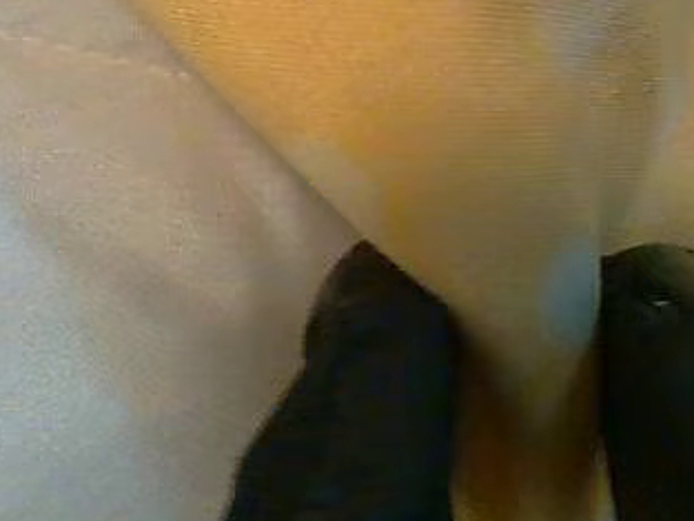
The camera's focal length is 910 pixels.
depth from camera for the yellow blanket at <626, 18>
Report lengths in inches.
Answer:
2.8
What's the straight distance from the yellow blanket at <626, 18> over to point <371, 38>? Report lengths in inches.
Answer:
0.8
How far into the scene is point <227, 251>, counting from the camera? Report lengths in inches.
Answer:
3.6
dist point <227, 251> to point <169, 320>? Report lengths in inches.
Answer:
0.4
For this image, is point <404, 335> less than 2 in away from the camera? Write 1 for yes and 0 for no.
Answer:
0
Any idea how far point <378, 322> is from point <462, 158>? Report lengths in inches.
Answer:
0.6
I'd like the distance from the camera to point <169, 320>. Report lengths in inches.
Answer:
3.7
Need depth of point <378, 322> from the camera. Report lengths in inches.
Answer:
2.8
